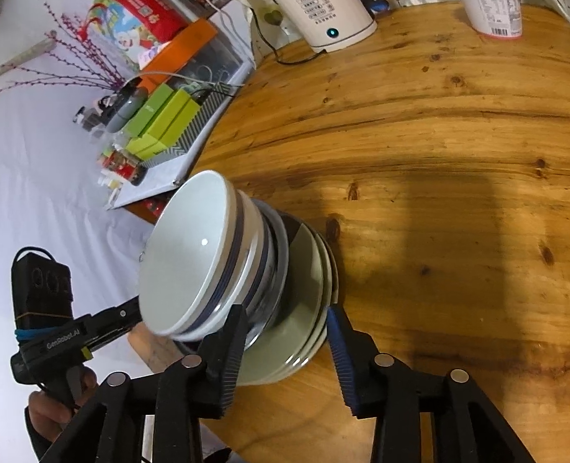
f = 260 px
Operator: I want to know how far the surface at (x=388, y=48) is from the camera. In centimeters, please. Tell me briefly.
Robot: Relative to the camera, the surface at (x=388, y=48) sits at a depth of 29.5 cm.
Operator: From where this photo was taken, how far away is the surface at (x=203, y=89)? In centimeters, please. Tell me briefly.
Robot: The z-distance from the camera to the surface at (x=203, y=89) is 57.9 cm.
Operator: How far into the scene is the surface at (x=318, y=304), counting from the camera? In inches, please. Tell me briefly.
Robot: Measured from the camera, the surface at (x=318, y=304) is 6.2 in away.
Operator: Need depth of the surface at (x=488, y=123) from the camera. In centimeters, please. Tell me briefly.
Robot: The camera is separated from the surface at (x=488, y=123) by 16.2 cm.
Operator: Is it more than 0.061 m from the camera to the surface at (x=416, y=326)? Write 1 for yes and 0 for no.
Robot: 1
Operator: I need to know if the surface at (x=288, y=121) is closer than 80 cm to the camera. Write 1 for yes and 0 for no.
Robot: 1
